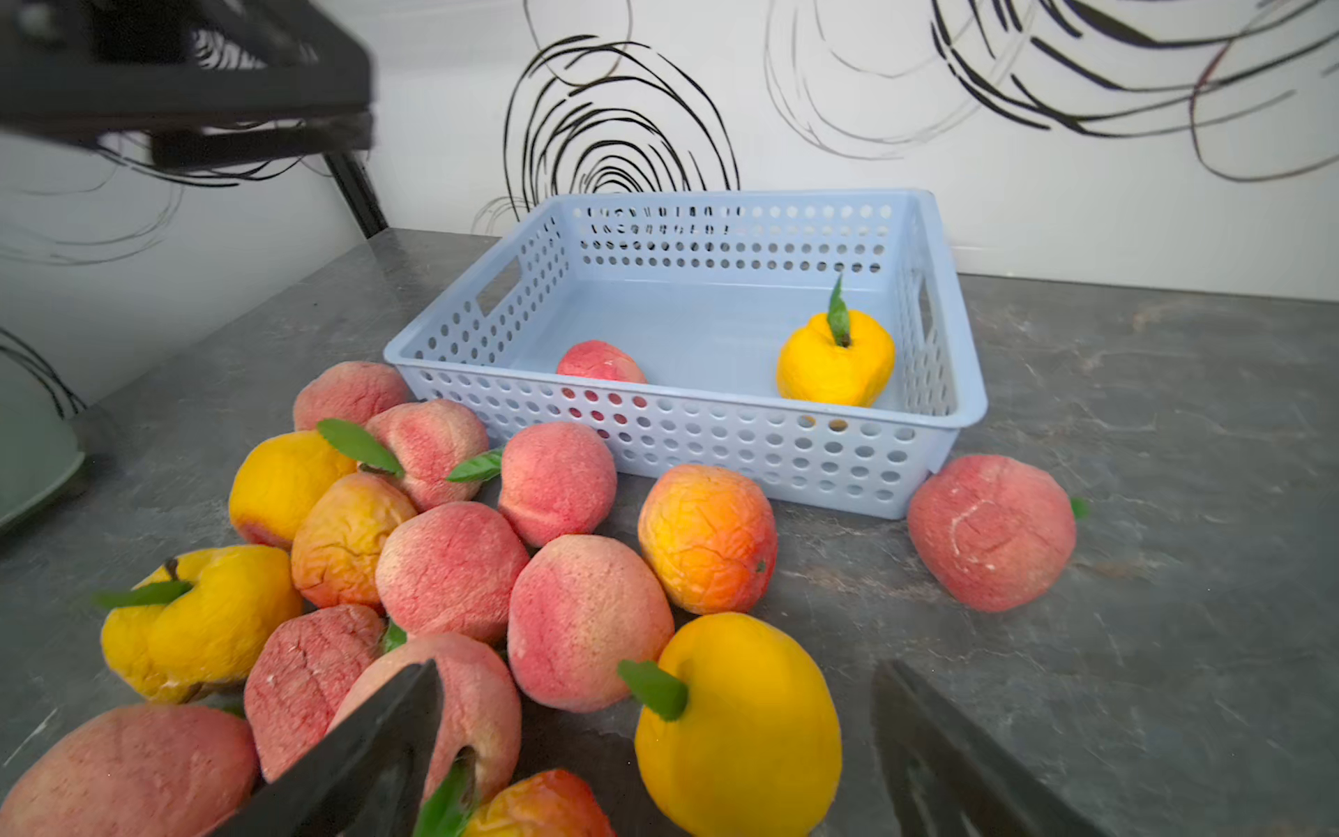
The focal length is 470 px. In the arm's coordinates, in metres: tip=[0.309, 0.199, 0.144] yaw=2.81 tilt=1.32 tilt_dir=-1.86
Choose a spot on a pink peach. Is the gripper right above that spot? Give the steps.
Pink peach: pixel (560, 478)
Spot straight below the gripper: (699, 787)
Gap right in the picture ≈ -0.063 m
Gap up in the picture ≈ 0.121 m
Picture right, in the arm's axes = (cos(yaw), sin(yaw)) = (cos(2.81), sin(2.81)) = (-0.946, 0.326)
Picture up, in the arm's axes = (-sin(yaw), cos(yaw)) = (-0.326, -0.946)
Move = gap right × picture right + gap up × picture up = -0.063 × (-0.946, 0.326) + 0.121 × (-0.326, -0.946) = (0.020, -0.135) m
New position = tip + move = (0.309, 0.199) + (0.020, -0.135) = (0.329, 0.064) m
Distance to move = √(0.020² + (-0.135)²) = 0.136 m
Lined up (within 0.02 m)? 0.136 ≥ 0.02, so no
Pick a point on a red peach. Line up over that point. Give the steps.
Red peach: pixel (987, 515)
Spot straight below the gripper: (699, 787)
Gap right in the picture ≈ 0.132 m
Gap up in the picture ≈ 0.090 m
Picture right, in the arm's axes = (cos(yaw), sin(yaw)) = (cos(2.81), sin(2.81)) = (-0.946, 0.326)
Picture up, in the arm's axes = (-sin(yaw), cos(yaw)) = (-0.326, -0.946)
Move = gap right × picture right + gap up × picture up = 0.132 × (-0.946, 0.326) + 0.090 × (-0.326, -0.946) = (-0.154, -0.042) m
New position = tip + move = (0.309, 0.199) + (-0.154, -0.042) = (0.155, 0.157) m
Distance to move = √((-0.154)² + (-0.042)²) = 0.160 m
Lined up before the move (within 0.02 m)? 0.160 ≥ 0.02, so no
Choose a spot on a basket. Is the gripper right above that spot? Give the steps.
Basket: pixel (690, 277)
Spot straight below the gripper: (699, 787)
Gap right in the picture ≈ 0.012 m
Gap up in the picture ≈ 0.391 m
Picture right, in the arm's axes = (cos(yaw), sin(yaw)) = (cos(2.81), sin(2.81)) = (-0.946, 0.326)
Picture up, in the arm's axes = (-sin(yaw), cos(yaw)) = (-0.326, -0.946)
Move = gap right × picture right + gap up × picture up = 0.012 × (-0.946, 0.326) + 0.391 × (-0.326, -0.946) = (-0.139, -0.366) m
New position = tip + move = (0.309, 0.199) + (-0.139, -0.366) = (0.170, -0.167) m
Distance to move = √((-0.139)² + (-0.366)²) = 0.392 m
Lined up (within 0.02 m)? 0.392 ≥ 0.02, so no
